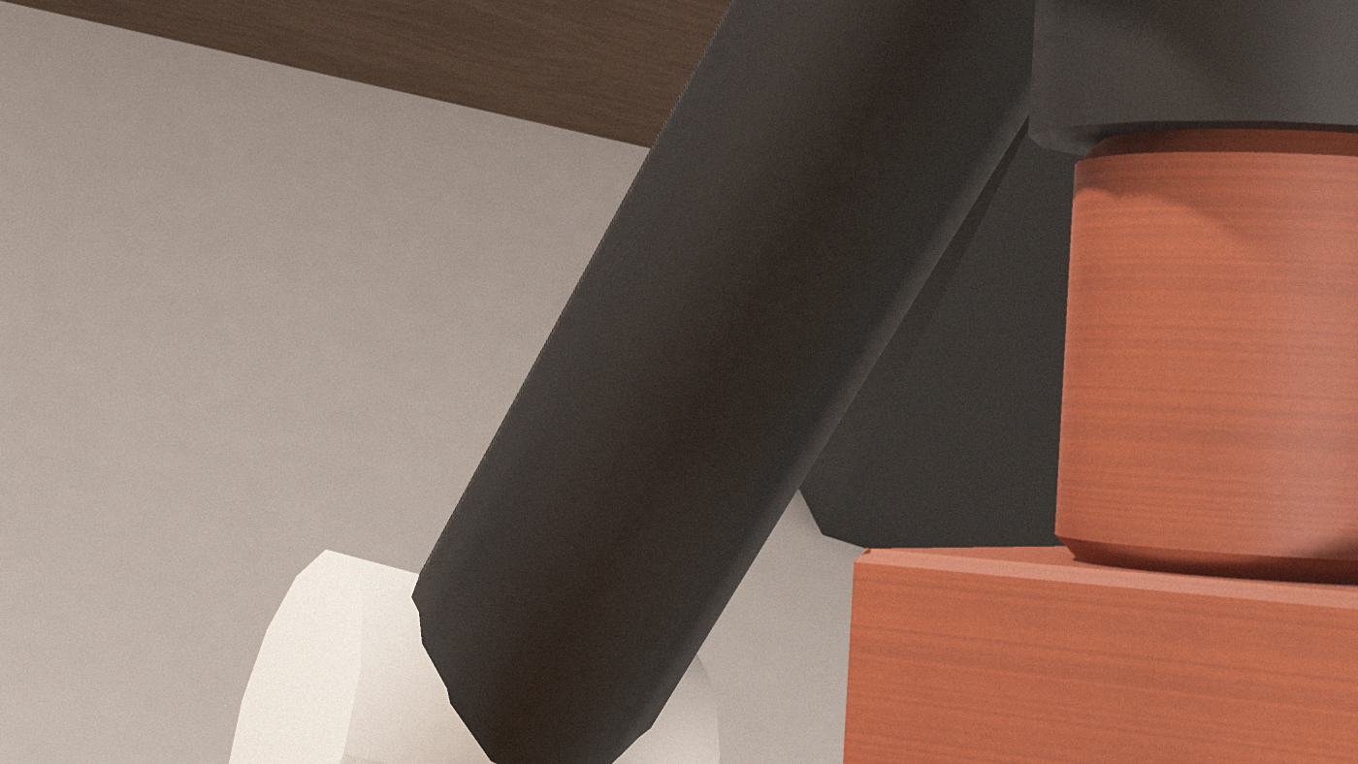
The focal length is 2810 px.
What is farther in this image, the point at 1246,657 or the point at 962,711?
the point at 962,711

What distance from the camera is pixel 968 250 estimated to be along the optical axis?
3.037 metres

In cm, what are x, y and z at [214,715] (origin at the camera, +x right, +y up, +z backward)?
(-37.1, -26.7, -224.9)

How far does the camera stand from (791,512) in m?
3.182

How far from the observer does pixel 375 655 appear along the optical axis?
0.610 meters

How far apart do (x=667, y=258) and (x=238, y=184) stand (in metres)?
2.852

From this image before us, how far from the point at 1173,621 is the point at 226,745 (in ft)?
6.423

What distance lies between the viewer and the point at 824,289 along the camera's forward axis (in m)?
0.557

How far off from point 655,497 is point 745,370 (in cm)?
3.5

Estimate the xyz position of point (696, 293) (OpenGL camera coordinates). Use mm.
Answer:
(4, 18, -561)

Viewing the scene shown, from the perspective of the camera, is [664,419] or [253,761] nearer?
[664,419]

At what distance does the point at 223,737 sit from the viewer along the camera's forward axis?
222.4 cm

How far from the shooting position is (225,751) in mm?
2206

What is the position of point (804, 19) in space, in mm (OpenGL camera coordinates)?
(24, 69, -537)

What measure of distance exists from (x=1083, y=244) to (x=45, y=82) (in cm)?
317.1

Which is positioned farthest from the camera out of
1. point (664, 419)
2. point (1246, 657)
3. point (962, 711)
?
point (664, 419)

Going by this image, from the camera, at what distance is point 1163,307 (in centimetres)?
32.7

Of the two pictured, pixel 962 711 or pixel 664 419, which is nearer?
pixel 962 711

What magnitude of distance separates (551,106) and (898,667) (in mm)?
3823

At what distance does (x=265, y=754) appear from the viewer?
0.648 metres

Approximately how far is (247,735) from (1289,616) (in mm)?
396

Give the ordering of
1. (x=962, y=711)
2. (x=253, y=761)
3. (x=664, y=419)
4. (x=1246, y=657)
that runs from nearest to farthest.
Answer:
(x=1246, y=657) → (x=962, y=711) → (x=664, y=419) → (x=253, y=761)

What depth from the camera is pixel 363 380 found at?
9.810 ft
